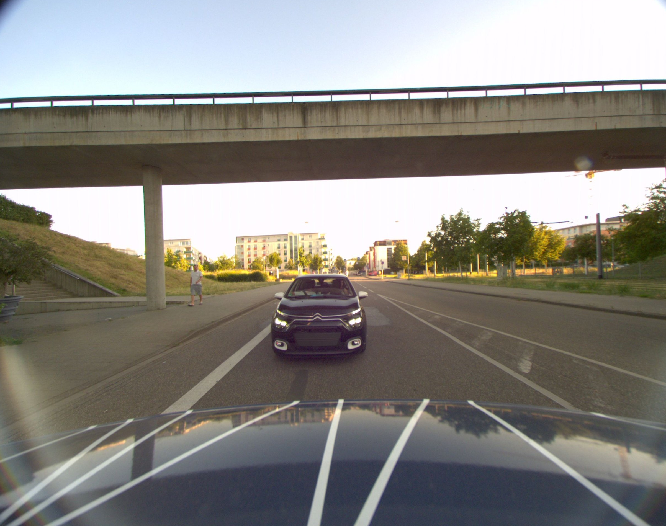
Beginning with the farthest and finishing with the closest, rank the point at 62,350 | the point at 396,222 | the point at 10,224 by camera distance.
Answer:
the point at 396,222 → the point at 10,224 → the point at 62,350

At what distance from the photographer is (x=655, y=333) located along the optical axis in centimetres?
582

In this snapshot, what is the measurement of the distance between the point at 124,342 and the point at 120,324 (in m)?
2.78

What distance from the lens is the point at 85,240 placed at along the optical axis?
23.0 meters

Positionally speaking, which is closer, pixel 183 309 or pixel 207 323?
pixel 207 323

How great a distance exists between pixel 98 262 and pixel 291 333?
22.6 m

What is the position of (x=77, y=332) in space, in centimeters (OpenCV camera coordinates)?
(-687, 190, 701)

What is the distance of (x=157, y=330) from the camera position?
6.85 m

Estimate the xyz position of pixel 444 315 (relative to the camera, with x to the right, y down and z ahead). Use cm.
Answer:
(397, 185, 870)

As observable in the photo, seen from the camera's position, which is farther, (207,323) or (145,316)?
(145,316)

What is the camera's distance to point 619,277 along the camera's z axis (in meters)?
23.6

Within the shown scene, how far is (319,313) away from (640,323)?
9.63 metres

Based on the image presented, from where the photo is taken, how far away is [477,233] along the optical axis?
24100 mm

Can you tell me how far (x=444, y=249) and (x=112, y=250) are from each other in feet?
109

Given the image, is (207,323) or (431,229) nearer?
(207,323)

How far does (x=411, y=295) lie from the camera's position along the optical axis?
15.5 metres

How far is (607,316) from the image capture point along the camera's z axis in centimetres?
817

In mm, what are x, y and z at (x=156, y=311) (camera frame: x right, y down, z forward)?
(-6701, 1860, 9814)

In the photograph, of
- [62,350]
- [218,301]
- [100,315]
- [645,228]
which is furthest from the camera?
[645,228]

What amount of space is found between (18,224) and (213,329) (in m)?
23.0

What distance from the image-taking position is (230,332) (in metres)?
6.90

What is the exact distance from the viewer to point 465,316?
853cm

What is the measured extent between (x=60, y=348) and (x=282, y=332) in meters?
5.28
